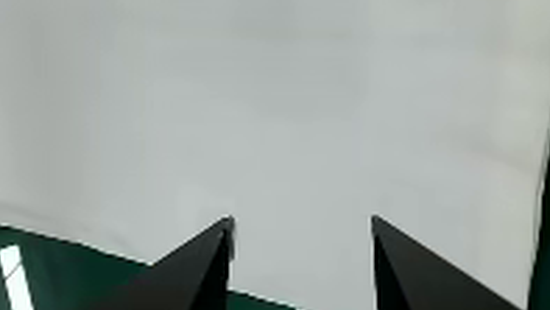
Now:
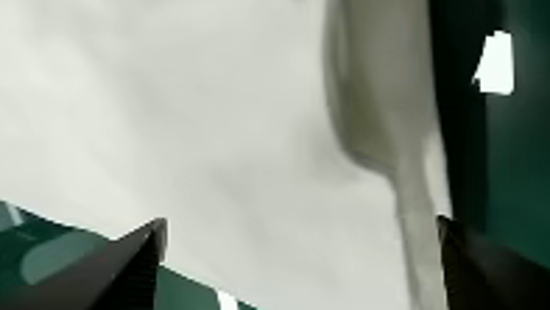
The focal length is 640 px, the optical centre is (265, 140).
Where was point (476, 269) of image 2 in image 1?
on the gripper
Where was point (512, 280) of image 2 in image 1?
on the gripper
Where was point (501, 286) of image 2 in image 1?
on the gripper
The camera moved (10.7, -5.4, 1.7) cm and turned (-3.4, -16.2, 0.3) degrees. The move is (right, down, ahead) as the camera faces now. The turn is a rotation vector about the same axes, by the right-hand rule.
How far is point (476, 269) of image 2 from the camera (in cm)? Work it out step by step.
Match in image 1: it moves with the camera, so can't triangulate
Depth by eye ≈ 13.9 cm
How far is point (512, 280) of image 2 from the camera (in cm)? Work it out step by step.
Match in image 1: it moves with the camera, so can't triangulate
Depth by eye ≈ 12.6 cm
